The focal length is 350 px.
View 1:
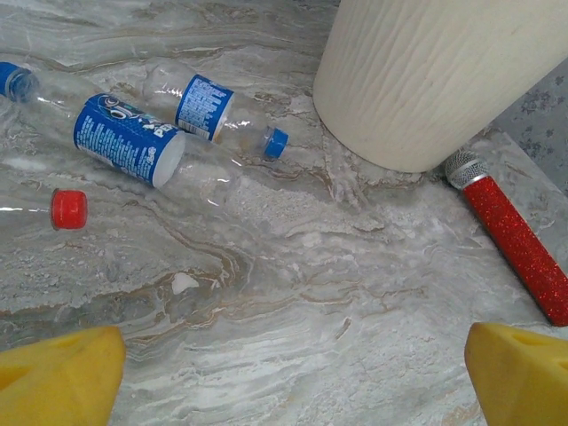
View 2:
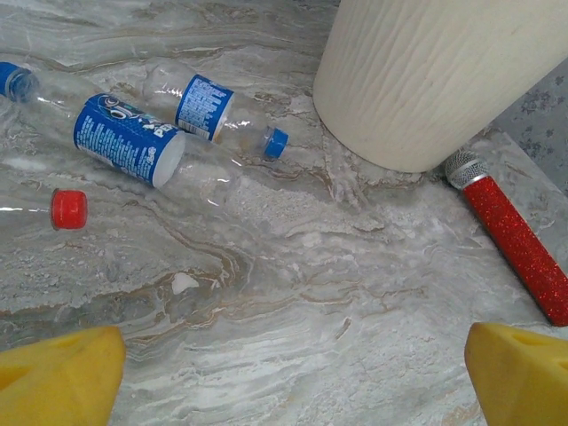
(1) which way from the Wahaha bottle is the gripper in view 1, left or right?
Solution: right
